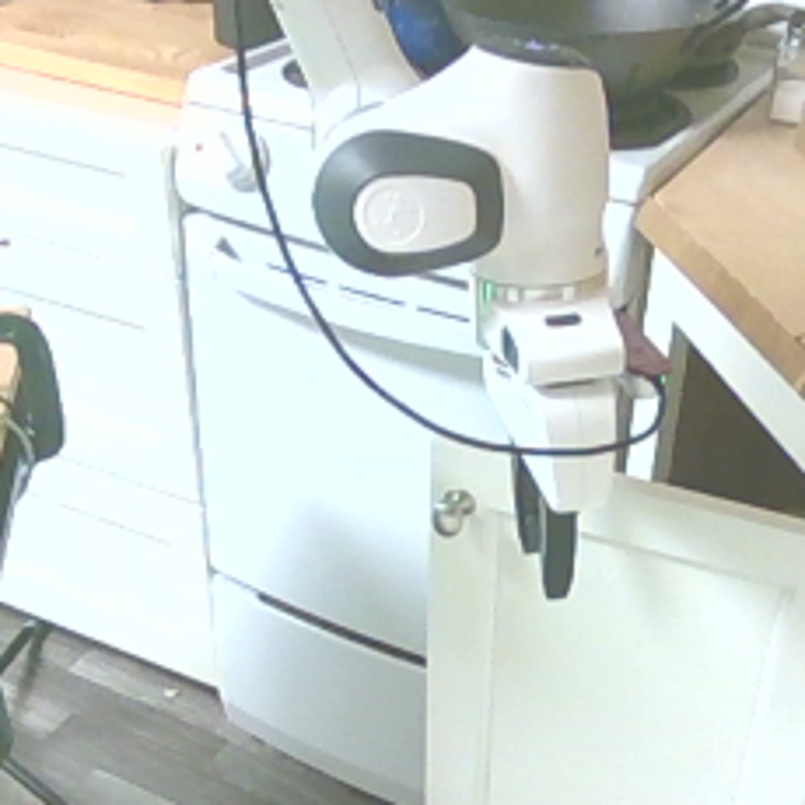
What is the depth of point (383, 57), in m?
0.858
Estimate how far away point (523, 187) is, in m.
0.790
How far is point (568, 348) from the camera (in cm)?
79.9
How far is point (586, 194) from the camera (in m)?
0.799
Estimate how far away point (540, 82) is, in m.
0.767
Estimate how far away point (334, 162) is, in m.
0.775
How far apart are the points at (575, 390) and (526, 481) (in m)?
0.157
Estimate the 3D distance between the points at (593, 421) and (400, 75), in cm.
25.8
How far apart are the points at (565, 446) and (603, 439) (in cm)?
2.4
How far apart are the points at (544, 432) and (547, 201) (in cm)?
13.3
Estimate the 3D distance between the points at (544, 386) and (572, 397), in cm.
1.8
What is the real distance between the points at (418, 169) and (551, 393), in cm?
14.8
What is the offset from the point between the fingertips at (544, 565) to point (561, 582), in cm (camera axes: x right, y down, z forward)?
1.1, 1.2, -2.9
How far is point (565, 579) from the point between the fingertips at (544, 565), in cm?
3.4
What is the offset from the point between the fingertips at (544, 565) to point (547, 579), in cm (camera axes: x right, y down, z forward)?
0.1, 1.0, -3.3
